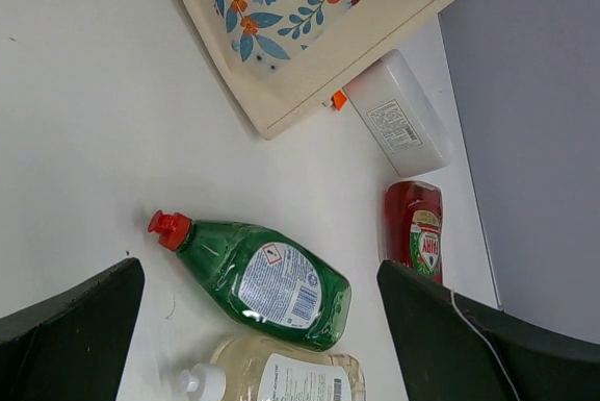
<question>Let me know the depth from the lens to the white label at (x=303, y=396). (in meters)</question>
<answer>0.349 m</answer>
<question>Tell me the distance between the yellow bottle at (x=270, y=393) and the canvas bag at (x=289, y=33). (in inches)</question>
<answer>12.4 in</answer>
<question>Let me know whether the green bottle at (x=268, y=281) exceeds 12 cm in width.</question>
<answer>no</answer>
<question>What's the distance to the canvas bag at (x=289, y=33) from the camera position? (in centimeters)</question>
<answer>37.1 cm</answer>
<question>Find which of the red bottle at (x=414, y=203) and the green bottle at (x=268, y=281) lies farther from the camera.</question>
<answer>the red bottle</answer>
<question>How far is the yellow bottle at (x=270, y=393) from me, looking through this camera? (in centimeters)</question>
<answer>33.0 cm</answer>
